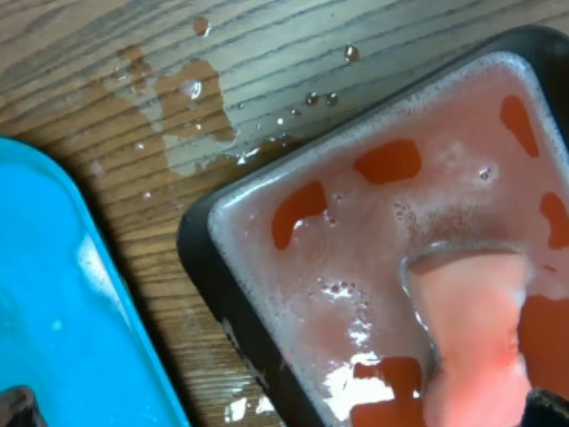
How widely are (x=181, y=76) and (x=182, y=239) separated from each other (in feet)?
0.27

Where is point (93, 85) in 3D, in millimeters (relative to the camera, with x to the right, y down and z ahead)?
(-98, -65, 256)

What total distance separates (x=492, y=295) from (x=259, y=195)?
0.12 m

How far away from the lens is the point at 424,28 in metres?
0.24

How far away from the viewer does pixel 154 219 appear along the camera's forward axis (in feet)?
0.89

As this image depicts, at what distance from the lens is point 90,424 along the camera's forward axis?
0.30 metres

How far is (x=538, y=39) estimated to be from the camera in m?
0.21

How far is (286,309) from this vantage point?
10.58 inches

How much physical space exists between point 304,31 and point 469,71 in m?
0.08

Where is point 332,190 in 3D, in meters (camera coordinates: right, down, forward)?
(0.024, -0.011, 0.251)

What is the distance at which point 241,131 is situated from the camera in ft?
0.84

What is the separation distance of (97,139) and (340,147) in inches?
4.96

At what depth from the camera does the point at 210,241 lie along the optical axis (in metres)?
0.26

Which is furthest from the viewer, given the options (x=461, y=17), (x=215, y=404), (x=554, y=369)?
(x=215, y=404)

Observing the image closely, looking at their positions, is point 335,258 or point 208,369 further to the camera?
point 208,369

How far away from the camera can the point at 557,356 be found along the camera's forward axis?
0.26 meters

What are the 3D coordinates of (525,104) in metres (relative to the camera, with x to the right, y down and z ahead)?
(0.111, -0.050, 0.233)

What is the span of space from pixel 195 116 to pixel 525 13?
16.2cm

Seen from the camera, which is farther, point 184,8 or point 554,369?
point 554,369

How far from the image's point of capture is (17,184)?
10.57 inches

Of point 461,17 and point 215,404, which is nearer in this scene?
point 461,17

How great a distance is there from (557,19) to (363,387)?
208 millimetres

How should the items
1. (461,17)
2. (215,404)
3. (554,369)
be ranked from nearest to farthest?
(461,17) < (554,369) < (215,404)
